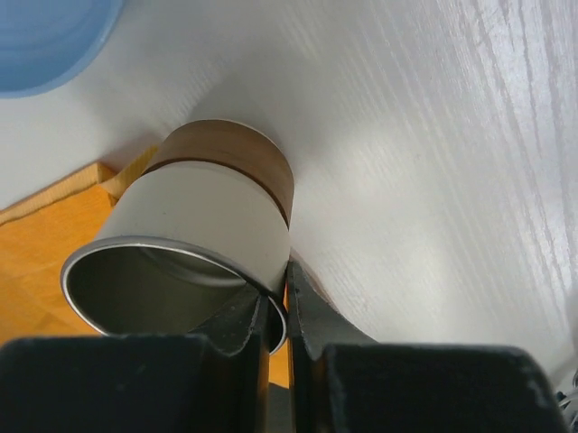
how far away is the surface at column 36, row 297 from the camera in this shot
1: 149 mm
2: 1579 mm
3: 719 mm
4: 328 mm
4
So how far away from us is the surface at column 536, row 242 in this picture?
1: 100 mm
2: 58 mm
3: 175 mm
3
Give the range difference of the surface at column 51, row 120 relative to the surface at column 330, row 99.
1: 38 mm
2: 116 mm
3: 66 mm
1
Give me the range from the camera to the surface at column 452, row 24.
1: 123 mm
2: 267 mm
1
